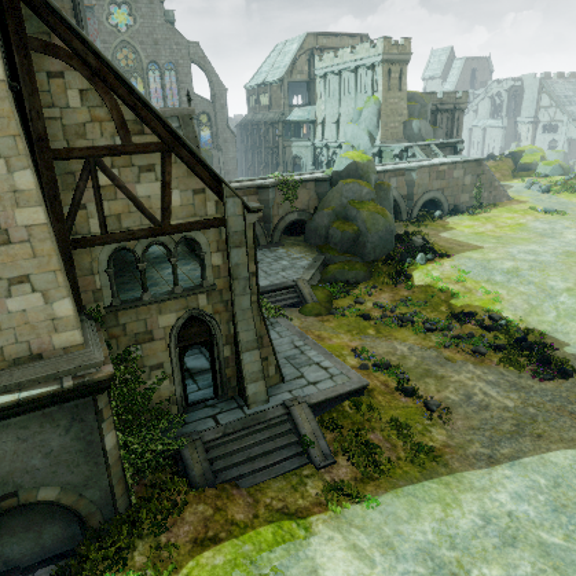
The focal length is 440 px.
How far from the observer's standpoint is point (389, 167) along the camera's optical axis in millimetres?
41187

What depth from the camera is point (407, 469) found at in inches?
559

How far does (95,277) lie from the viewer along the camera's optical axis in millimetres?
12483

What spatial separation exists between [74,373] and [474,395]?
14.7 meters

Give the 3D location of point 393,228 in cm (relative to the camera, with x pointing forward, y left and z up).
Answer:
(3079, -725, 418)

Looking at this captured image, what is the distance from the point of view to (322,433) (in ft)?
50.0

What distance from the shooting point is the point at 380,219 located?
3064cm

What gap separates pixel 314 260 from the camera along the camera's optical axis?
31019mm

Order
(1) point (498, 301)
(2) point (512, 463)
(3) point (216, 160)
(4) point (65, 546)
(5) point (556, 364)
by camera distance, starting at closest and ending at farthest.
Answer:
(4) point (65, 546) → (2) point (512, 463) → (5) point (556, 364) → (1) point (498, 301) → (3) point (216, 160)

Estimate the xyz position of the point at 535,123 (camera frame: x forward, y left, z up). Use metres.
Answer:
(78.66, -43.21, 29.18)

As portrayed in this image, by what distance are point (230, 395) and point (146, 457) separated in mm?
3766

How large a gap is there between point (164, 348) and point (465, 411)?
37.3ft

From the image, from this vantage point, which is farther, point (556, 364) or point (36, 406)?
point (556, 364)

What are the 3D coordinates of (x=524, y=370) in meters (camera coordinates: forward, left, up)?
(19.18, -9.89, -3.42)

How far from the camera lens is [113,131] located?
11.5 metres

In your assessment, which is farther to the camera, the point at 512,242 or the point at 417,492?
the point at 512,242

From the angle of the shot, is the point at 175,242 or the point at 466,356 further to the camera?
the point at 466,356

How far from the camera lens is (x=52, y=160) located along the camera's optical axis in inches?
429

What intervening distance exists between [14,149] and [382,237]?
25110mm

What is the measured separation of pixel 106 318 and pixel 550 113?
8656cm

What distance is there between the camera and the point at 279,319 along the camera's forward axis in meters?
22.1

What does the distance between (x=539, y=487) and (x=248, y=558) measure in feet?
28.7

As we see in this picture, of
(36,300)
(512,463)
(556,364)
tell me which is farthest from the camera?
(556,364)
